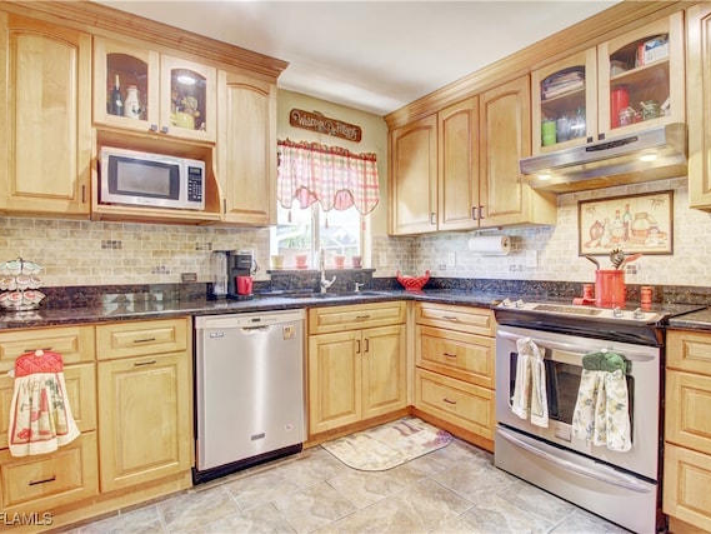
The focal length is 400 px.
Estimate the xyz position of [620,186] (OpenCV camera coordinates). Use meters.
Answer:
(1.65, -0.50, 2.46)

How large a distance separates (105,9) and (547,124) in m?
2.61

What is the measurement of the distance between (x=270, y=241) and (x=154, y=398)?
56.5 inches

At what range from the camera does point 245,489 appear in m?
2.18

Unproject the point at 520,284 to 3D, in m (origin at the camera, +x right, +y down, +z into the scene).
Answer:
(1.24, 0.13, 2.99)

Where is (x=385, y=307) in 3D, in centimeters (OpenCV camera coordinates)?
(22, 29, 296)

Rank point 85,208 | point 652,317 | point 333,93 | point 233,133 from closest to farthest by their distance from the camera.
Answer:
point 652,317 < point 85,208 < point 233,133 < point 333,93

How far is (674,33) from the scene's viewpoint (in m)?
1.97

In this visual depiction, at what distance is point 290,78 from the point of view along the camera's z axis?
2.97 m

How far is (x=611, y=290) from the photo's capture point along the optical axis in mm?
2212

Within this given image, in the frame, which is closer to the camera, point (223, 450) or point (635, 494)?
point (635, 494)

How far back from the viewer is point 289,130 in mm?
3199

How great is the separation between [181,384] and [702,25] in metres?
3.14

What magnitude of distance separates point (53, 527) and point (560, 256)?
323 centimetres

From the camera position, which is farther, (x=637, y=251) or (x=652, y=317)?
(x=637, y=251)

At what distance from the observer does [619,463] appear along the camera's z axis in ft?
5.99

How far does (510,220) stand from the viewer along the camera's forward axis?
107 inches

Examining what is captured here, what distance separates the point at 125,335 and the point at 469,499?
193 cm

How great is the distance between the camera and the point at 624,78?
2.18 meters

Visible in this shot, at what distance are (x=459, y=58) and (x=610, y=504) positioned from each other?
8.77ft

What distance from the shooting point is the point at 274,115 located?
2.77m

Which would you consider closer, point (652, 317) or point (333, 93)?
point (652, 317)

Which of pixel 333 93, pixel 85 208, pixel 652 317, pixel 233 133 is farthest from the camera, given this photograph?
pixel 333 93
